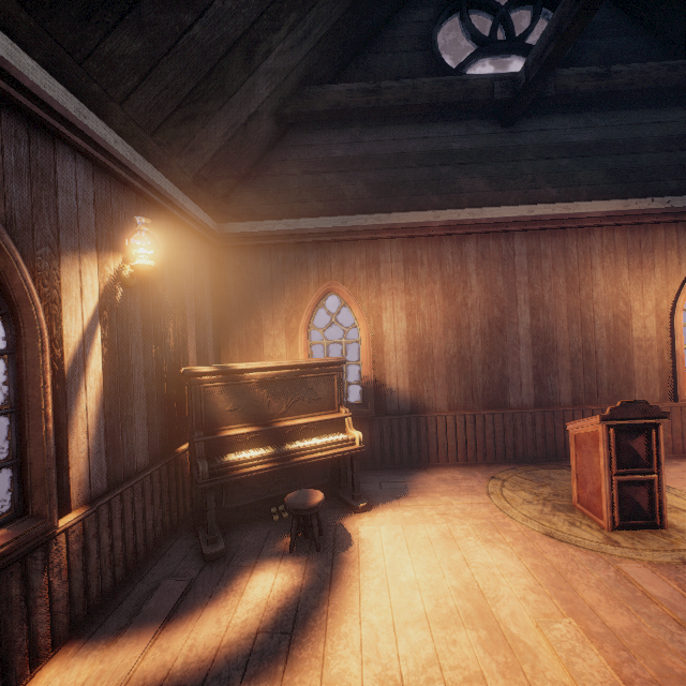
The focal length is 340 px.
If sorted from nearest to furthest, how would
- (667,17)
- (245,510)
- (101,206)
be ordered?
1. (101,206)
2. (245,510)
3. (667,17)

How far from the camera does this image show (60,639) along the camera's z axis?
7.97 ft

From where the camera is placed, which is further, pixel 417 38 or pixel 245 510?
pixel 417 38

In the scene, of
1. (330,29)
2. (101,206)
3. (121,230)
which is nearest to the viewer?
(101,206)

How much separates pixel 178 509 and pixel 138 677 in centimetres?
202

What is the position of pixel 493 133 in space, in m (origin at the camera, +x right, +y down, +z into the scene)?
(2.48, -3.45, 5.65)

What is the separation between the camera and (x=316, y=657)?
2.26 m

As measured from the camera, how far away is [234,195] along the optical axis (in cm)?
577

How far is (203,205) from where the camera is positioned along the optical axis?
5406 mm

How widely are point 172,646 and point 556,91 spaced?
7.75m

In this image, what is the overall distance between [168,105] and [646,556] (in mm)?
6466

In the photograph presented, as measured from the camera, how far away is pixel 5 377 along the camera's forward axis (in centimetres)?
225

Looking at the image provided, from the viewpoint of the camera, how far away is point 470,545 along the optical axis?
3408 millimetres

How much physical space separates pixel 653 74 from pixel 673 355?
422 cm

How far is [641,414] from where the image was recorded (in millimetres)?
3473

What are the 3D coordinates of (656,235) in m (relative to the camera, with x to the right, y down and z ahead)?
(5.06, -1.74, 5.54)

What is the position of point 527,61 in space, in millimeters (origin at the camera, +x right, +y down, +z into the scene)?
(2548, -3877, 4727)

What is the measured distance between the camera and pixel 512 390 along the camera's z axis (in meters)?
5.59

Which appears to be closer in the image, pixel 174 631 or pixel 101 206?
pixel 174 631

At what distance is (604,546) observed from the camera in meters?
3.26

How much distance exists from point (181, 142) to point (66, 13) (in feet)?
5.44

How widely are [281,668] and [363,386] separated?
3.75 m
